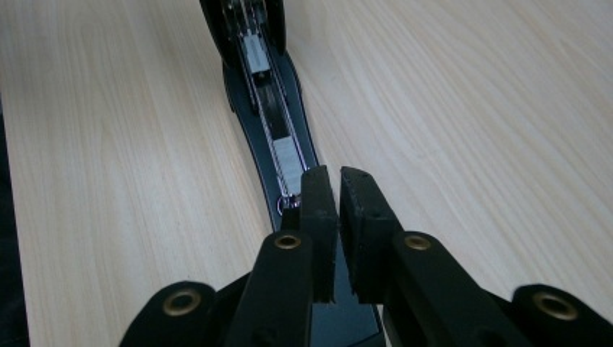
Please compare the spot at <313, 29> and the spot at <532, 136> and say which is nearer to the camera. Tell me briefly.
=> The spot at <532, 136> is in front.
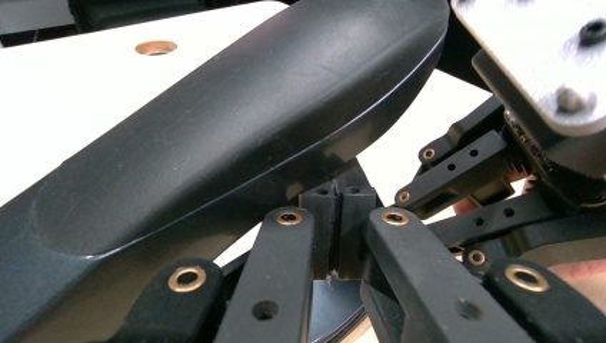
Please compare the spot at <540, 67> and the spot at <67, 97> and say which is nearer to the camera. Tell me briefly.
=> The spot at <540, 67> is in front.
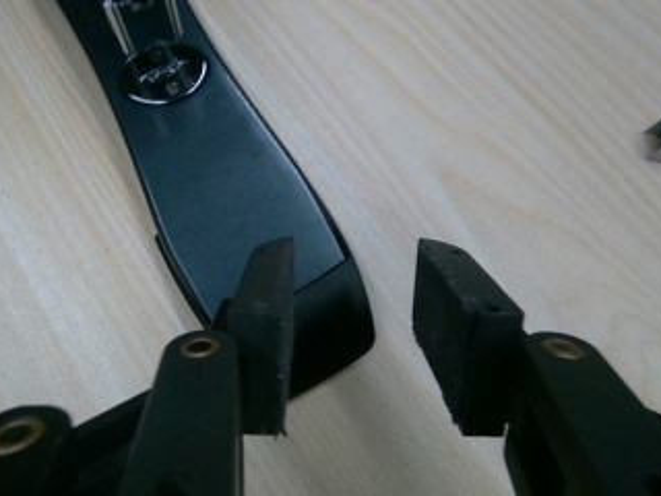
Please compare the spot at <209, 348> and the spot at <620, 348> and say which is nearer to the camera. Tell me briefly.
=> The spot at <209, 348> is in front.
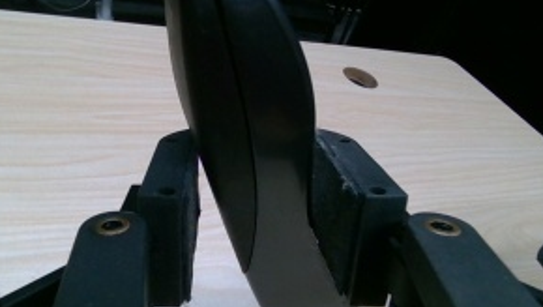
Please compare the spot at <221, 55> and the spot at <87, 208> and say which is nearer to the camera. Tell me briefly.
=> The spot at <221, 55> is in front.
